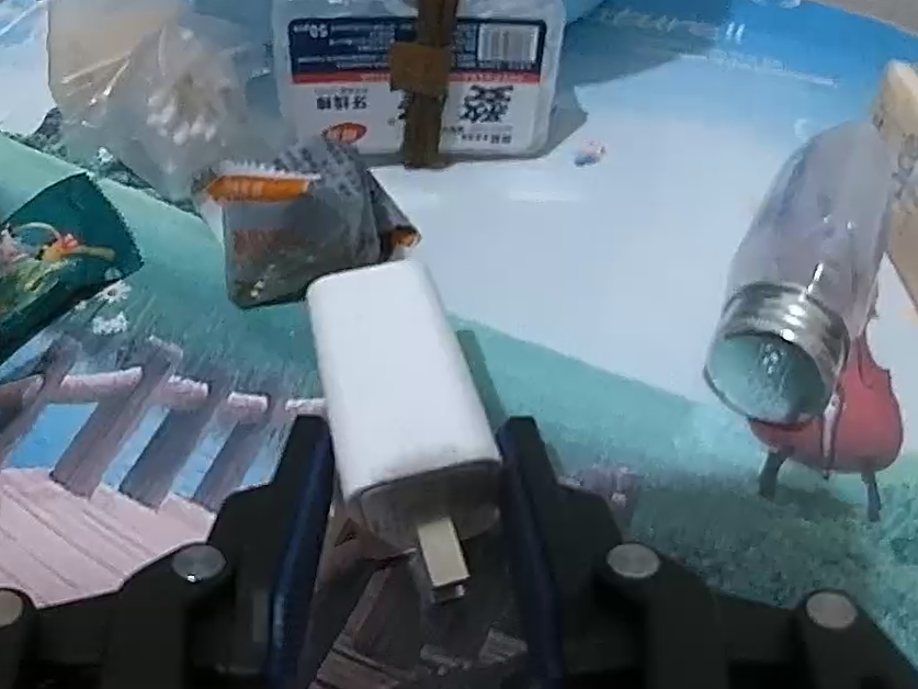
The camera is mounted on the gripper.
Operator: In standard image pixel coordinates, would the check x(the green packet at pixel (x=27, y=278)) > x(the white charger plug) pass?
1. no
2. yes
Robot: 1.
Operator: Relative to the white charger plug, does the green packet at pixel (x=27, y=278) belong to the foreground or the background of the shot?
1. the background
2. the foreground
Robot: 1.
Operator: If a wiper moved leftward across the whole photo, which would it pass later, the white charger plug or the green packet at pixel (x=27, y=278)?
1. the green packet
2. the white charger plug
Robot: 1.
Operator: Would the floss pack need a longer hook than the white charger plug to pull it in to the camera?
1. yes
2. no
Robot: 1.
